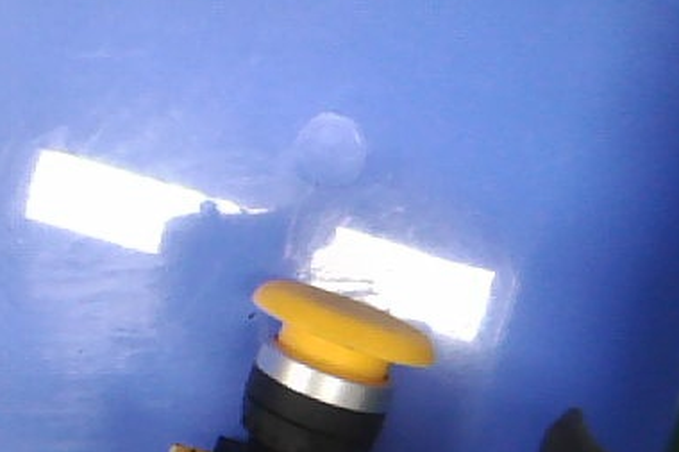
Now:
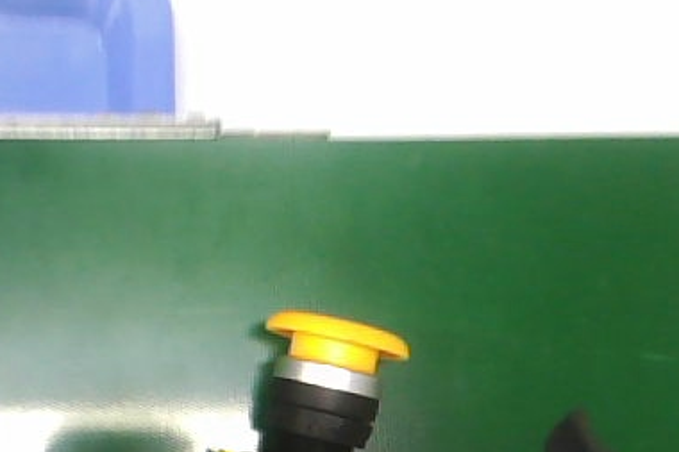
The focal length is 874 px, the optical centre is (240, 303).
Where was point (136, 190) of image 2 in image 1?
out of view
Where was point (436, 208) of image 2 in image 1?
out of view
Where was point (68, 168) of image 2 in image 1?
out of view
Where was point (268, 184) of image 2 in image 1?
out of view
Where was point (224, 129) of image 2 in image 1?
out of view
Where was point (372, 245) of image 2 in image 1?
out of view
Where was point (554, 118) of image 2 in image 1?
out of view
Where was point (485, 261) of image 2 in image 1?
out of view
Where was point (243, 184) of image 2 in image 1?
out of view
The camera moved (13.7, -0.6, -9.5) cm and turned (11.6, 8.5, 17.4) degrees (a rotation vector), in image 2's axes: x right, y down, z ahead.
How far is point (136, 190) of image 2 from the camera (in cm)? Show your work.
In image 1: out of view, so can't triangulate
Depth by eye ≈ 24.6 cm
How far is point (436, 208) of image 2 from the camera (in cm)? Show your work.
In image 1: out of view, so can't triangulate
Depth by eye ≈ 25.4 cm
